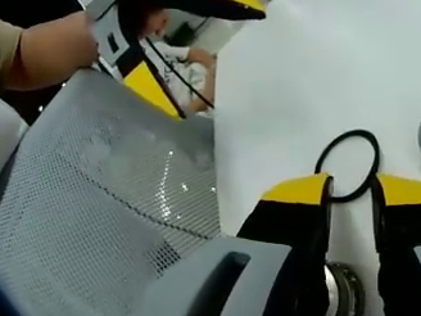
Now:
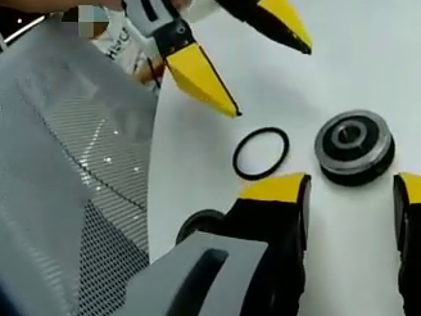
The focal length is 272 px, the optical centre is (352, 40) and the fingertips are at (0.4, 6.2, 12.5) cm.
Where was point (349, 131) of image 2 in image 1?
out of view
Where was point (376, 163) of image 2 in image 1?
out of view
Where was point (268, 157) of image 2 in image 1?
[358, 165]
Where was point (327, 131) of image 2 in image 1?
out of view
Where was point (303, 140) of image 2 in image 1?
[393, 139]
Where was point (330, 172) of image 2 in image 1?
out of view
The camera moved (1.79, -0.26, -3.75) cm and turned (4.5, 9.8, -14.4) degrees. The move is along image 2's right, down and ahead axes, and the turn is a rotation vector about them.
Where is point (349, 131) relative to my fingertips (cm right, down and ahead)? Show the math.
In image 1: out of view, so can't triangulate
Estimated depth ≈ 14.3 cm
Right of the camera ≈ -0.2 cm
Down from the camera ≈ 5.0 cm
From the fingertips = (right, down, depth) - fingertips = (-0.2, 5.0, 14.3) - (0.4, 6.2, 12.5) = (-0.6, -1.2, 1.8) cm
Would closing now pinch that exact spot? no
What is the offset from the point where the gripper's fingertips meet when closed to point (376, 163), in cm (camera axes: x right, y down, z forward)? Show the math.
In image 1: out of view, so can't triangulate
Estimated depth ≈ 12.6 cm
Right of the camera ≈ 1.2 cm
Down from the camera ≈ 6.2 cm
From the fingertips = (right, down, depth) - fingertips = (1.2, 6.2, 12.6) - (0.4, 6.2, 12.5) = (0.8, 0.0, 0.1) cm
Would closing now pinch that exact spot? yes
